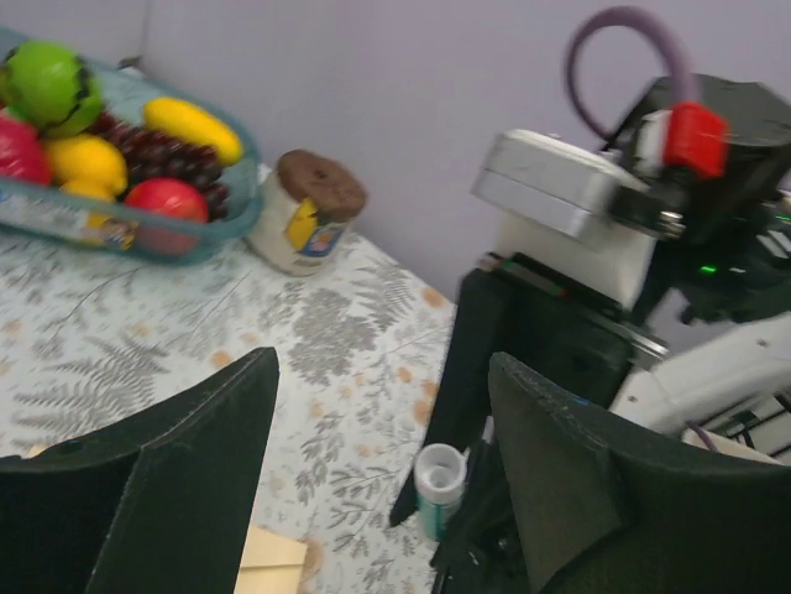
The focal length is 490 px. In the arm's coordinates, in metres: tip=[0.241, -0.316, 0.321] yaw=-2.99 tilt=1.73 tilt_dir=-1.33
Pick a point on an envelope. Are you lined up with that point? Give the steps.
Envelope: at (273, 557)
Going straight down, the gripper lands: below the image
Gap right in the image ≈ 0.065 m
Gap up in the image ≈ 0.059 m
Image right, in the arm's axes = (cos(yaw), sin(yaw)) = (cos(-2.99), sin(-2.99)) = (-0.989, -0.151)
Image up, in the arm's axes = (-sin(yaw), cos(yaw)) = (0.151, -0.989)
Move = gap right × image right + gap up × image up = 0.065 × (-0.989, -0.151) + 0.059 × (0.151, -0.989) = (-0.055, -0.068) m
Target = tip + move = (0.241, -0.316) + (-0.055, -0.068) = (0.186, -0.384) m
Distance to move = √((-0.055)² + (-0.068)²) = 0.087 m
Lined up (within 0.02 m)? 0.087 ≥ 0.02, so no
